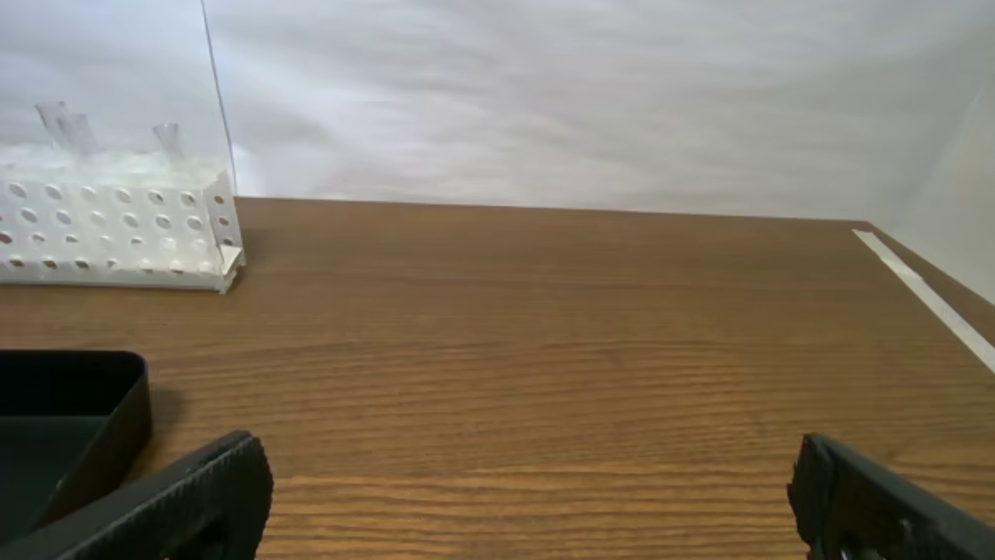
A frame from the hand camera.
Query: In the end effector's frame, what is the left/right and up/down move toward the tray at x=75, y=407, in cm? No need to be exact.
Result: left: 27 centimeters; down: 13 centimeters
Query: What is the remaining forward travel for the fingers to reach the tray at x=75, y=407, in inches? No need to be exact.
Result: roughly 7 inches
